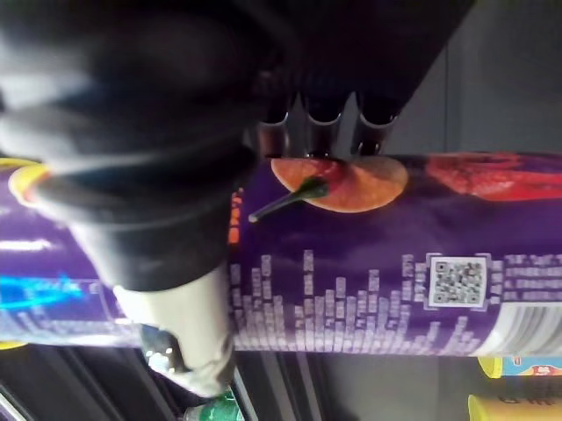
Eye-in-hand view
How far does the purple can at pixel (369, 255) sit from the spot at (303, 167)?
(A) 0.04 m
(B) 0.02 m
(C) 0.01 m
(A) 0.04 m
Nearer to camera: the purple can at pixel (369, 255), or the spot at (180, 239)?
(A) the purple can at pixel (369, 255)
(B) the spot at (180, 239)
(B) the spot at (180, 239)
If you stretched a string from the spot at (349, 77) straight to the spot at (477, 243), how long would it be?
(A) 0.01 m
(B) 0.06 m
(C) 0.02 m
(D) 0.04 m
(B) 0.06 m
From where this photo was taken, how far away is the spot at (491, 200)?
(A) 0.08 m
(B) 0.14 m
(A) 0.08 m
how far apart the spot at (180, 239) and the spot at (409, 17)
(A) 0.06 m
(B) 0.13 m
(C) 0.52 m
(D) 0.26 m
(A) 0.06 m
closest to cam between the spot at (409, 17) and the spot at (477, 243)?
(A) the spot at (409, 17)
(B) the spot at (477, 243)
(A) the spot at (409, 17)
